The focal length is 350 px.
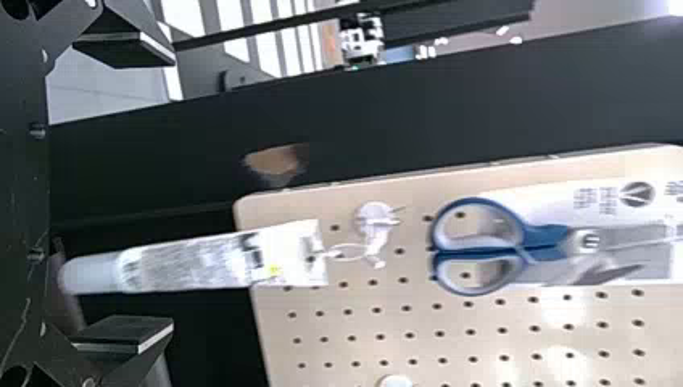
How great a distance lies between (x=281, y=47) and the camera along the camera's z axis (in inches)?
155.69

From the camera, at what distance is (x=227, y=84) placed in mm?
2600

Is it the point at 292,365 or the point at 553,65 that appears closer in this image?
the point at 553,65

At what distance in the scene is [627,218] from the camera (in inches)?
8.72

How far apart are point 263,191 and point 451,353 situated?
251 millimetres

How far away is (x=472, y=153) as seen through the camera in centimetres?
33.0

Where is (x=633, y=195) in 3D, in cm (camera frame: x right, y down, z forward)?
(18.5, 0.2, 21.9)

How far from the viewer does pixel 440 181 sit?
0.315 m

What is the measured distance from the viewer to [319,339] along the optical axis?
359 mm

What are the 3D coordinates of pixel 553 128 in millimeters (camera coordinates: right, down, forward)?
(193, -59, 317)

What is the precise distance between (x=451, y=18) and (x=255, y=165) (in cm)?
176.1

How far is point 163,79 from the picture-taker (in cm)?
187.7

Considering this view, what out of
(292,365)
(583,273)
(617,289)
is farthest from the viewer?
(292,365)

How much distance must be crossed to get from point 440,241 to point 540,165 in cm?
13.6

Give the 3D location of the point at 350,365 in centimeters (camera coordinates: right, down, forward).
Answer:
(0.9, 18.0, 36.1)

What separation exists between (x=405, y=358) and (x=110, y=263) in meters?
0.280

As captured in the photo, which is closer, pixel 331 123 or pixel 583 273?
pixel 583 273

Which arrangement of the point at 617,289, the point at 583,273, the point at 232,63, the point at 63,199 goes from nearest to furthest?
the point at 583,273
the point at 617,289
the point at 63,199
the point at 232,63

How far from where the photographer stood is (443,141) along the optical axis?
0.334 meters

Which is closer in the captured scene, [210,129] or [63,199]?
[210,129]

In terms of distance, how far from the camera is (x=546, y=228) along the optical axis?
22.8 cm

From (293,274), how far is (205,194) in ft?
0.570

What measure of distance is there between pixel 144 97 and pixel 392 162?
5.788 feet
